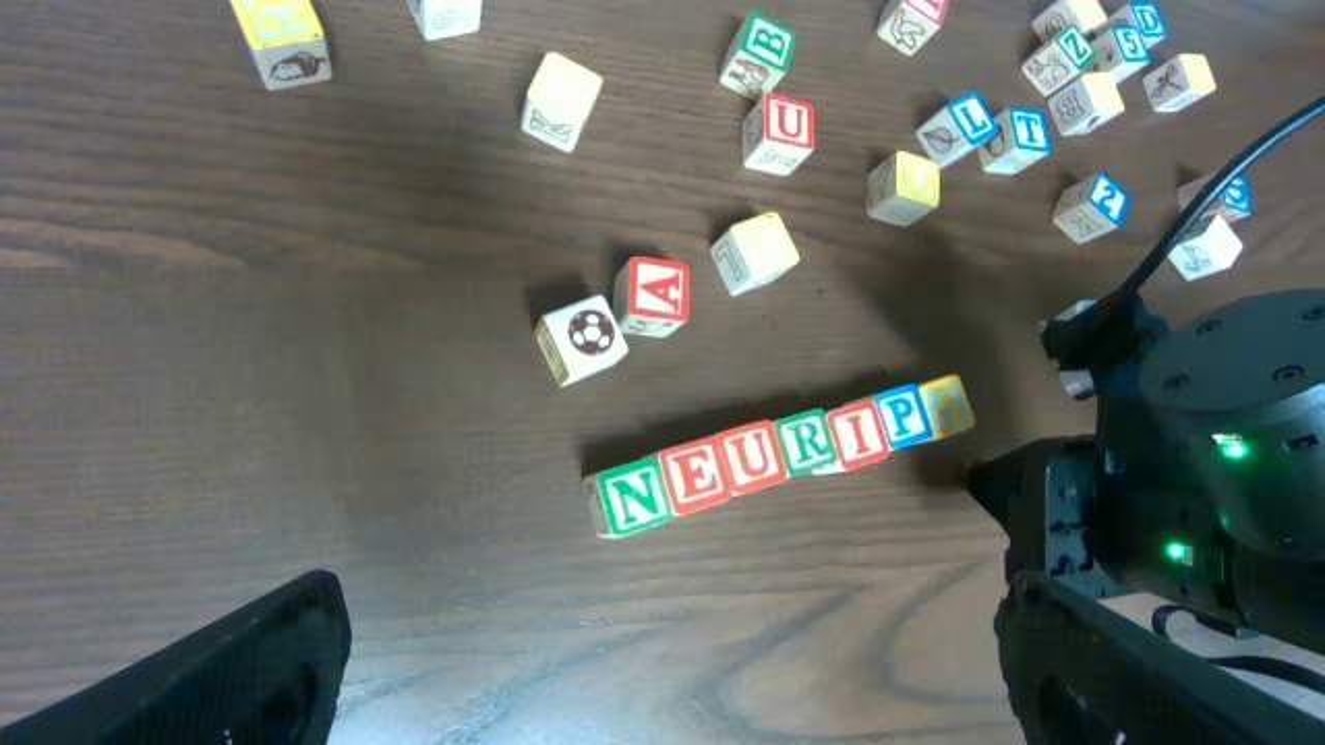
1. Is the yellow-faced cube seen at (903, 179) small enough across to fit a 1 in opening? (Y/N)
N
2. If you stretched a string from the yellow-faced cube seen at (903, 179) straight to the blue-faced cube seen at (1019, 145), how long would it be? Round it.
About 4 in.
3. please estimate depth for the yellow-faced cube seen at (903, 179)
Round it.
Depth: 15 in.
